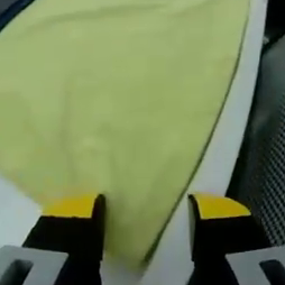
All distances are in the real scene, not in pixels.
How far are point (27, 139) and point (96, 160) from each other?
0.168 ft

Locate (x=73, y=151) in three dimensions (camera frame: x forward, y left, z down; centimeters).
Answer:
(14.4, 4.3, 0.7)

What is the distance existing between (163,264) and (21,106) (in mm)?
141

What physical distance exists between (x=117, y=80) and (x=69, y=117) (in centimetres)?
4.4

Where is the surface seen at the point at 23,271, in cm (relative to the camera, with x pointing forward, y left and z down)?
(6.1, 3.7, 4.4)

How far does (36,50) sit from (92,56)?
0.06m

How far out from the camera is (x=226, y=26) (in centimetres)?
20.2

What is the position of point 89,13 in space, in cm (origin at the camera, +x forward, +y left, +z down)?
(20.9, 5.5, -12.6)

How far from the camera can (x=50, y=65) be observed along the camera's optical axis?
17.7 cm

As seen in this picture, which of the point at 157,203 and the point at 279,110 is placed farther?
the point at 279,110

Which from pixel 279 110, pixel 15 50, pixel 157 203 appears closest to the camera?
pixel 157 203

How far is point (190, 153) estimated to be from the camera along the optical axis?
14.5 centimetres

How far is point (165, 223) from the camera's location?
12.6 cm

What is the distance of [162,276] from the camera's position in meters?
0.11

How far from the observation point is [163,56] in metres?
0.18

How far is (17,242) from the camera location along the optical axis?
11.9 centimetres

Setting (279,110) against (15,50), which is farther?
(15,50)

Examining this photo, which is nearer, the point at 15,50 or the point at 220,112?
the point at 220,112

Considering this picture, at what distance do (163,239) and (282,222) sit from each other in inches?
2.77

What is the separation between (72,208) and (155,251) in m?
0.05

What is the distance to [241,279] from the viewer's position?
0.06 metres

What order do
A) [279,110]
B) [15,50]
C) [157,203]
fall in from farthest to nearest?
1. [15,50]
2. [279,110]
3. [157,203]

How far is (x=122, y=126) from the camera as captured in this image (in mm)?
153
